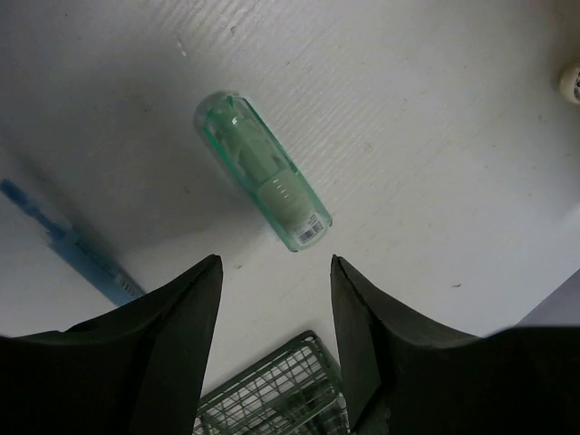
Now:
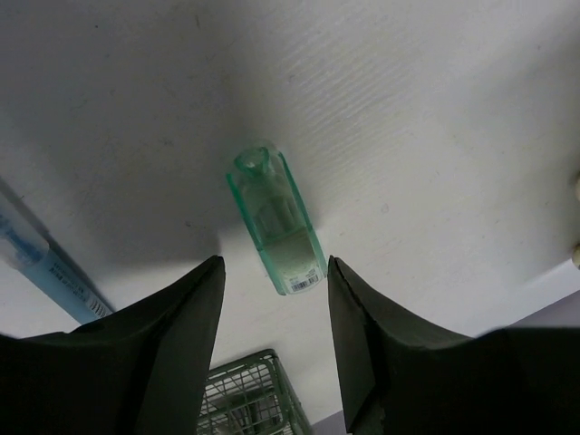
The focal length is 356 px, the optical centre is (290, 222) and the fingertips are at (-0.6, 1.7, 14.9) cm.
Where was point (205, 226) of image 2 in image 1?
[203, 188]
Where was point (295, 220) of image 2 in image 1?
[279, 164]
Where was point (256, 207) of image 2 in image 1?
[236, 152]
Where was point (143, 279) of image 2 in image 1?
[161, 254]
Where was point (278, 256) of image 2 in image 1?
[273, 202]
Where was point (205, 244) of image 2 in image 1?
[209, 210]
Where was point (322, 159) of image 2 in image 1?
[287, 104]
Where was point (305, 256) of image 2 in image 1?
[302, 202]
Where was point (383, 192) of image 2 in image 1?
[359, 129]
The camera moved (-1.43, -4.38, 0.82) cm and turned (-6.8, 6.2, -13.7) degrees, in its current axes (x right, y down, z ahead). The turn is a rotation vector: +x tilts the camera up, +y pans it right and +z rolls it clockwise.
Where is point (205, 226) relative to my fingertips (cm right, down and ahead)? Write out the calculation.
Same point in image 1: (203, 188)
Lens distortion: small
Without the rotation = (203, 188) rotated by (6.8, -6.2, 13.7) degrees = (175, 118)
Shift in y = 118 - 226 = -108 px
Pixels from centre = 118 - 222 = -104 px
Depth = (focal length * move down - pixels from centre * move ahead) / shift = (356 * (-4.38) - (-104) * 0.82) / (-108) = (-1559.28 - (-85.28)) / (-108) = -1474 / (-108) = 13.6 cm
Right of the camera = (x - centre x) * depth / focal length = (205 - 290) * 13.6 / 356 = -3.2 cm
Down from the camera = (y - centre y) * depth / focal length = (226 - 222) * 13.6 / 356 = 0.2 cm
From the fingertips = (right, down, depth) - fingertips = (-3.2, 0.2, 13.6) - (-0.6, 1.7, 14.9) = (-2.6, -1.5, -1.3) cm
Would the fingertips close on that exact spot? no
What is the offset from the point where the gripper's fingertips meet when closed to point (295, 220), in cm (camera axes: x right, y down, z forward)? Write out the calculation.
Same point in image 1: (279, 164)
Lens distortion: small
Without the rotation = (279, 164) rotated by (6.8, -6.2, 13.7) degrees = (259, 114)
Shift in y = 114 - 220 = -106 px
Pixels from centre = 114 - 222 = -108 px
Depth = (focal length * move down - pixels from centre * move ahead) / shift = (356 * (-4.38) - (-108) * 0.82) / (-106) = (-1559.28 - (-88.56)) / (-106) = -1470.72 / (-106) = 13.9 cm
Right of the camera = (x - centre x) * depth / focal length = (295 - 290) * 13.9 / 356 = 0.2 cm
Down from the camera = (y - centre y) * depth / focal length = (220 - 222) * 13.9 / 356 = -0.1 cm
From the fingertips = (right, down, depth) - fingertips = (0.2, -0.1, 13.9) - (-0.6, 1.7, 14.9) = (0.8, -1.8, -1.0) cm
Would the fingertips close on that exact spot? no
